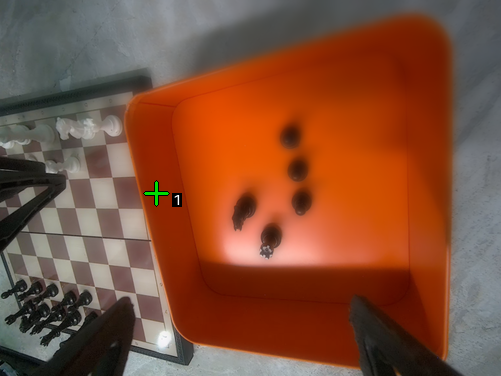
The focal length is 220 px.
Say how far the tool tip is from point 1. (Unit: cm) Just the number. 11
